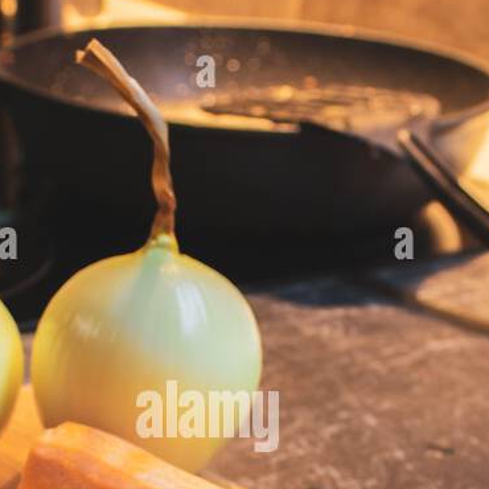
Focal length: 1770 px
> Camera-to-yellow onion seen at 147,331 range? A rough figure will do. Answer in a sentence.
The camera sees the yellow onion seen at 147,331 at a depth of 51 centimetres.
> The spot at pixel 5,5 and the spot at pixel 345,264: which one is nearer to the camera? Answer in a sentence.
When the spot at pixel 5,5 and the spot at pixel 345,264 are compared by distance to the camera, the closer is the spot at pixel 345,264.
> I want the one farther from the camera, the spot at pixel 262,62 or the spot at pixel 321,168. Answer in a sentence.
Comparing the spot at pixel 321,168 and the spot at pixel 262,62, the more distant object is the spot at pixel 262,62.
> Report the point-to-point distance between the spot at pixel 5,5 and the yellow onion seen at 147,331. A rough figure will do. Answer in a sentence.
The Euclidean distance from the spot at pixel 5,5 to the yellow onion seen at 147,331 measures 50 centimetres.
